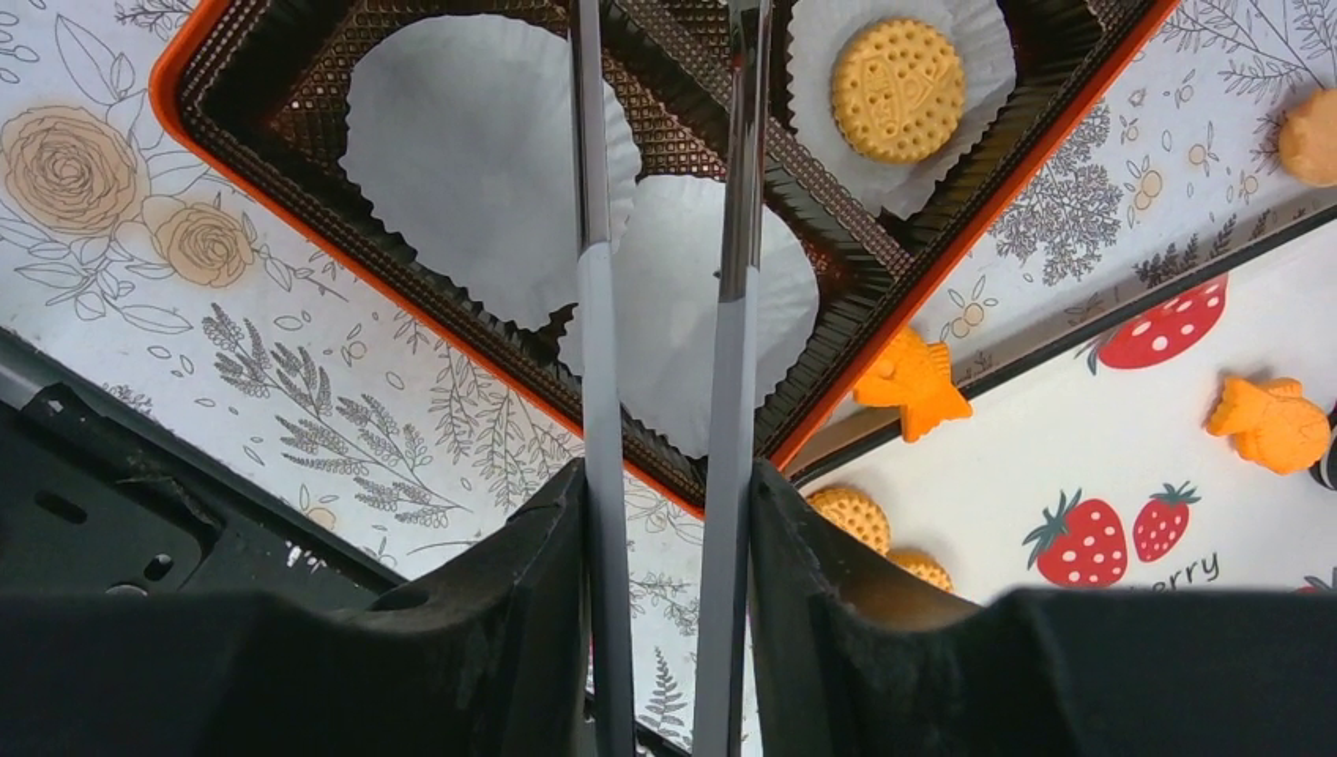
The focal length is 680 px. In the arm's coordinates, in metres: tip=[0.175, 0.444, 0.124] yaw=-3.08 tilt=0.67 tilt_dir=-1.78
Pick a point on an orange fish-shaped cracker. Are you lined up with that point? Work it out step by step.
Orange fish-shaped cracker: at (1274, 425)
Spot straight below the gripper: (671, 469)
Offset right in the picture: about 0.303 m
Offset up in the picture: about -0.041 m (as if seen from straight overhead; perspective puts the point's pixel above the landing spot)
Picture right, in the arm's axes = (cos(yaw), sin(yaw)) = (cos(-3.08), sin(-3.08)) = (-0.998, -0.062)
Picture up, in the arm's axes = (-sin(yaw), cos(yaw)) = (0.062, -0.998)
Move = offset right * picture right + offset up * picture up = 0.303 * (-0.998, -0.062) + (-0.041) * (0.062, -0.998) = (-0.305, 0.022) m
New position = tip + move = (0.175, 0.444) + (-0.305, 0.022) = (-0.130, 0.466) m
Distance to move = sqrt((-0.305)^2 + 0.022^2) = 0.306 m
Lined up (within 0.02 m)? 0.306 >= 0.02, so no
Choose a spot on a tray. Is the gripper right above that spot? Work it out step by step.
Tray: at (253, 70)
Spot straight below the gripper: (671, 469)
Offset right in the picture: about -0.098 m
Offset up in the picture: about 0.093 m
Picture right, in the arm's axes = (cos(yaw), sin(yaw)) = (cos(-3.08), sin(-3.08)) = (-0.998, -0.062)
Picture up, in the arm's axes = (-sin(yaw), cos(yaw)) = (0.062, -0.998)
Move = offset right * picture right + offset up * picture up = -0.098 * (-0.998, -0.062) + 0.093 * (0.062, -0.998) = (0.104, -0.087) m
New position = tip + move = (0.175, 0.444) + (0.104, -0.087) = (0.279, 0.357) m
Distance to move = sqrt(0.104^2 + (-0.087)^2) = 0.136 m
Lined up (within 0.02 m)? 0.136 >= 0.02, so no
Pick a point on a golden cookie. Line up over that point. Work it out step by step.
Golden cookie: at (897, 79)
Spot straight below the gripper: (671, 469)
Offset right in the picture: about 0.101 m
Offset up in the picture: about 0.101 m
Picture right, in the arm's axes = (cos(yaw), sin(yaw)) = (cos(-3.08), sin(-3.08)) = (-0.998, -0.062)
Picture up, in the arm's axes = (-sin(yaw), cos(yaw)) = (0.062, -0.998)
Move = offset right * picture right + offset up * picture up = 0.101 * (-0.998, -0.062) + 0.101 * (0.062, -0.998) = (-0.095, -0.107) m
New position = tip + move = (0.175, 0.444) + (-0.095, -0.107) = (0.080, 0.337) m
Distance to move = sqrt((-0.095)^2 + (-0.107)^2) = 0.143 m
Lined up to begin with (within 0.02 m)? 0.143 >= 0.02, so no
